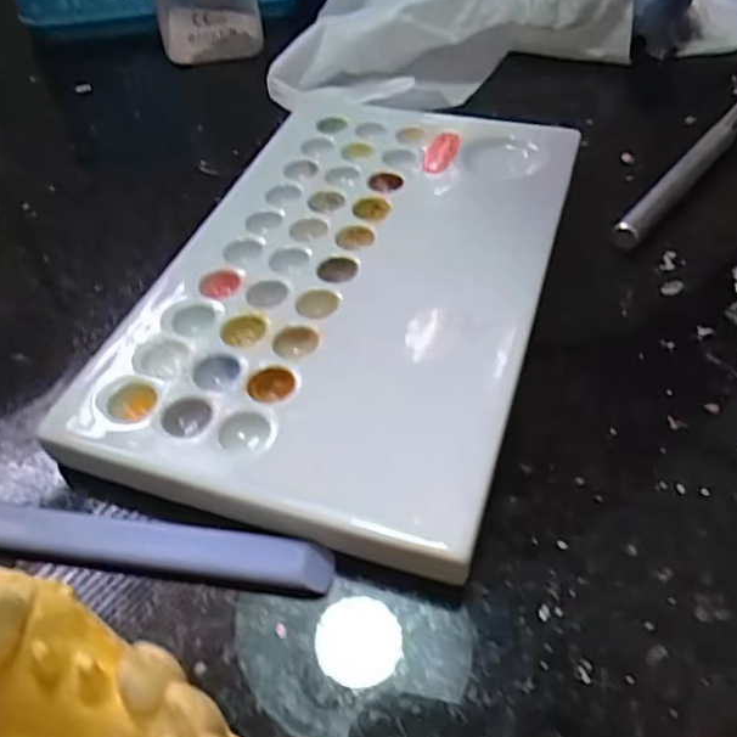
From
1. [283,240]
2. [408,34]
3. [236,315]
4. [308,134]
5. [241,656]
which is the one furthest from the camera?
[408,34]

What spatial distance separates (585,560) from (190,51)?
254 millimetres

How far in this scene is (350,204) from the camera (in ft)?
0.634

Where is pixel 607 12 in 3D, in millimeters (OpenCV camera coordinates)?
(86, -128, 252)

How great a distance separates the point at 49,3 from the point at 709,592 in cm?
33.1

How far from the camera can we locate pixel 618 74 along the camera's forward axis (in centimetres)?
27.0

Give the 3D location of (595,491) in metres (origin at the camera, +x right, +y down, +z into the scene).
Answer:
(0.047, 0.026, 0.140)

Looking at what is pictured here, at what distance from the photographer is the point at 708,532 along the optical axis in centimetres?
13.2

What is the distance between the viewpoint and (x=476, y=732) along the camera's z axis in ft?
0.357

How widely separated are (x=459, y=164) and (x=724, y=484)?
116mm

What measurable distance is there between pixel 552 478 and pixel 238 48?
0.764ft

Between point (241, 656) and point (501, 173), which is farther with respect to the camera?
point (501, 173)

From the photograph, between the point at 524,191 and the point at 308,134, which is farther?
the point at 308,134

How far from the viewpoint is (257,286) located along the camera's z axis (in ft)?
0.566

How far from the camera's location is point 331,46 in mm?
252

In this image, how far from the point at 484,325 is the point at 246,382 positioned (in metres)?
0.056

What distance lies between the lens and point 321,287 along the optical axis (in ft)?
0.561

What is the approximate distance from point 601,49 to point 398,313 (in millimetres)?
168

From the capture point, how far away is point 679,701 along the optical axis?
0.364 ft

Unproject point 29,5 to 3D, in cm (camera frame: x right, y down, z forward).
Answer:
(-14.7, -15.7, 30.0)

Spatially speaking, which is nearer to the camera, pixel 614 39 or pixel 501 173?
pixel 501 173

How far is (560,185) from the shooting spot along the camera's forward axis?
7.71 inches

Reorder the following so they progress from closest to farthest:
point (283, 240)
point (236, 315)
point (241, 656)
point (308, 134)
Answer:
point (241, 656) → point (236, 315) → point (283, 240) → point (308, 134)
